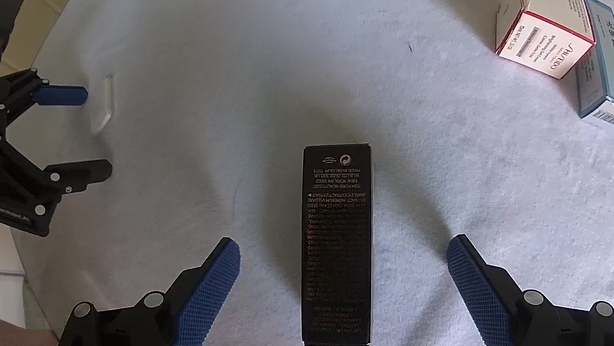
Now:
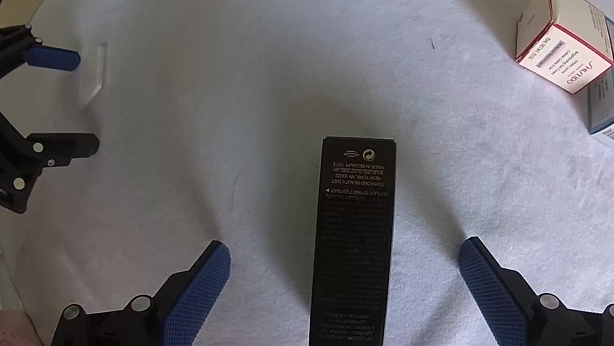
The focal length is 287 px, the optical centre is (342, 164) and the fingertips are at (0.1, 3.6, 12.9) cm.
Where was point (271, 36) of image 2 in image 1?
[258, 52]
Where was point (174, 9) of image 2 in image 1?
[172, 38]
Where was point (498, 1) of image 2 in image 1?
out of view
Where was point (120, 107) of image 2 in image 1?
[129, 132]
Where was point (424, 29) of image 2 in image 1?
[402, 33]
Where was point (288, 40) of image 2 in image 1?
[273, 55]
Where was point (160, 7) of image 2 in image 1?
[159, 38]
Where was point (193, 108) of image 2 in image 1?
[194, 129]
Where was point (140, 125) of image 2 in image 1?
[145, 145]
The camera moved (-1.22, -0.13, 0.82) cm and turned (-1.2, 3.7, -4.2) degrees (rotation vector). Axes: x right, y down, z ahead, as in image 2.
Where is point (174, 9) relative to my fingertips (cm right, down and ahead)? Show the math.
Match in image 1: (172, 38)
Lens distortion: too large to triangulate
Depth ≈ 12.9 cm
Right of the camera ≈ -10.0 cm
Down from the camera ≈ -9.1 cm
From the fingertips = (right, down, depth) - fingertips = (-10.0, -9.1, 12.9) - (0.1, 3.6, 12.9) = (-10.1, -12.7, 0.0) cm
Between the fingers? no
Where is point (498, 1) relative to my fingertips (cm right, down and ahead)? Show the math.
Match in image 1: out of view, so can't triangulate
Depth ≈ 11.8 cm
Right of the camera ≈ 8.3 cm
Down from the camera ≈ -8.7 cm
From the fingertips = (right, down, depth) - fingertips = (8.3, -8.7, 11.8) - (0.1, 3.6, 12.9) = (8.2, -12.3, -1.1) cm
Between the fingers? no
